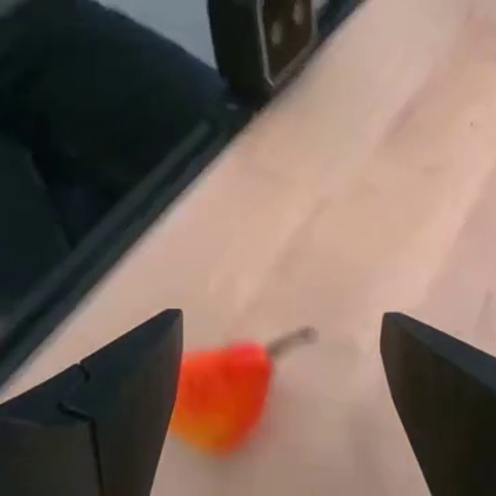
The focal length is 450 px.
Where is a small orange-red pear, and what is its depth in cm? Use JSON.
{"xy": [226, 374], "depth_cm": 13.7}
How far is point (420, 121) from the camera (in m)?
0.205
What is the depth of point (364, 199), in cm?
18.5
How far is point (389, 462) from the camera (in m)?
0.133
